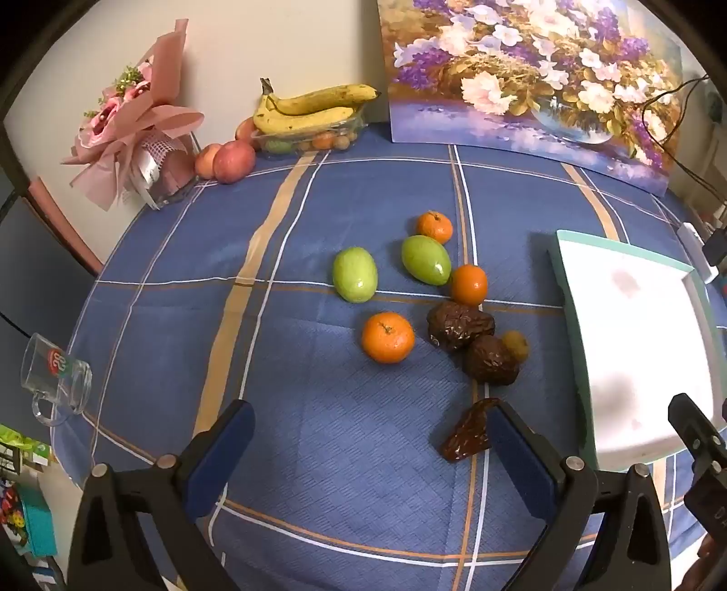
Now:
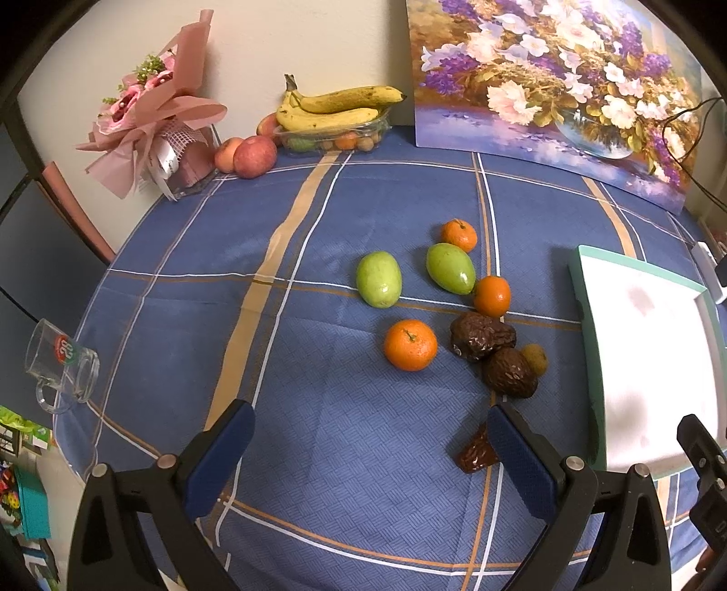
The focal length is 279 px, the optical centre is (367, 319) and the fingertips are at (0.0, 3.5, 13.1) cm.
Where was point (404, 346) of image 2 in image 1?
[381, 339]
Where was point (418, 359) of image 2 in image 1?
[395, 351]
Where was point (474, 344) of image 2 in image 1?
[451, 333]
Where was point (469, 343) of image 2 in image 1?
[445, 333]
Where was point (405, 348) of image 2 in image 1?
[382, 340]
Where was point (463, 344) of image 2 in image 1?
[440, 334]
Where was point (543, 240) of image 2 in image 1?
[522, 227]
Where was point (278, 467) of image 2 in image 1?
[266, 464]
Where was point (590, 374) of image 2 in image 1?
[575, 359]
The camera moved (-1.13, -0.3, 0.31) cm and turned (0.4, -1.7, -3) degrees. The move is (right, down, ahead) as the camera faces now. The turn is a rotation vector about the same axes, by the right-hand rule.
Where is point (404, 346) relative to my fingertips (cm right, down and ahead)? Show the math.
Same point in image 1: (381, 339)
Lens distortion: small
Without the rotation = (381, 339) rotated by (-0.4, 1.7, 3) degrees = (388, 342)
Shift in x = 388 - 404 = -16 px
Pixels from centre = 388 - 367 = 21 px
Depth = (focal length × move right - pixels from centre × move ahead) / shift = (279 × (-1.13) - 21 × 0.31) / (-16) = (-315.27 - 6.51) / (-16) = -321.78 / (-16) = 20.1 cm
Right of the camera = (x - centre x) × depth / focal length = (404 - 367) × 20.1 / 279 = 2.7 cm
Down from the camera = (y - centre y) × depth / focal length = (346 - 319) × 20.1 / 279 = 1.9 cm
From the fingertips = (right, down, depth) - fingertips = (2.7, 1.9, 20.1) - (0.0, 3.5, 13.1) = (2.7, -1.6, 7.0) cm
Would the fingertips close on that exact spot? no
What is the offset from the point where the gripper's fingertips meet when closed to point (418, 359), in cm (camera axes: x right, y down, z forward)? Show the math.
Same point in image 1: (395, 351)
Lens distortion: too large to triangulate
Depth ≈ 19.3 cm
Right of the camera = (x - centre x) × depth / focal length = (418 - 367) × 19.3 / 279 = 3.5 cm
Down from the camera = (y - centre y) × depth / focal length = (359 - 319) × 19.3 / 279 = 2.8 cm
From the fingertips = (right, down, depth) - fingertips = (3.5, 2.8, 19.3) - (0.0, 3.5, 13.1) = (3.5, -0.7, 6.2) cm
Would the fingertips close on that exact spot? no
